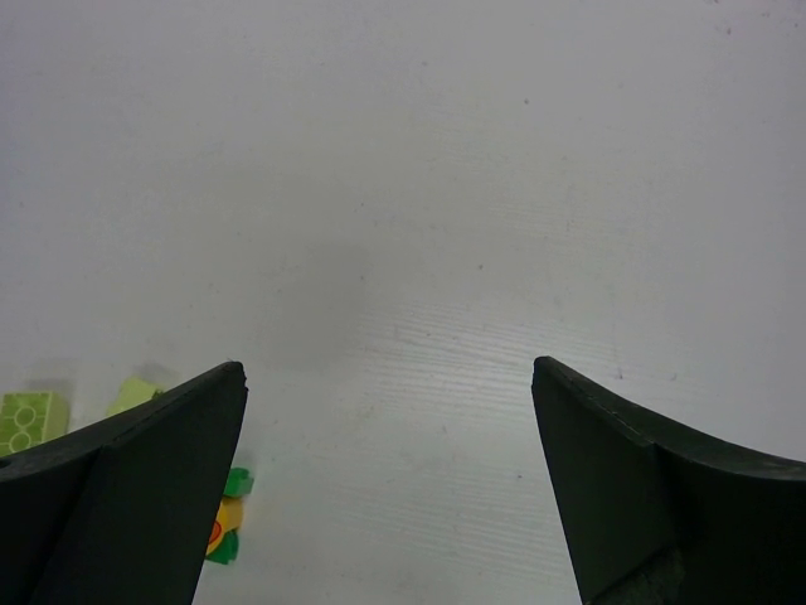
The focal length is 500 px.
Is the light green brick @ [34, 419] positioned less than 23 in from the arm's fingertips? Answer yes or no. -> Yes
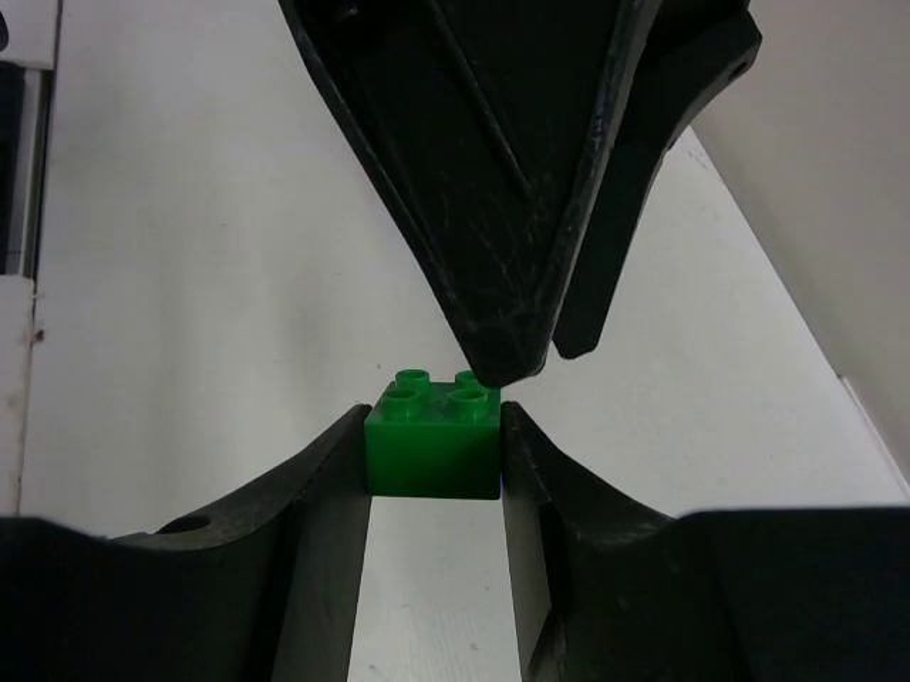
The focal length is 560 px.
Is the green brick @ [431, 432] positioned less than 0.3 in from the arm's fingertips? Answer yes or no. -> No
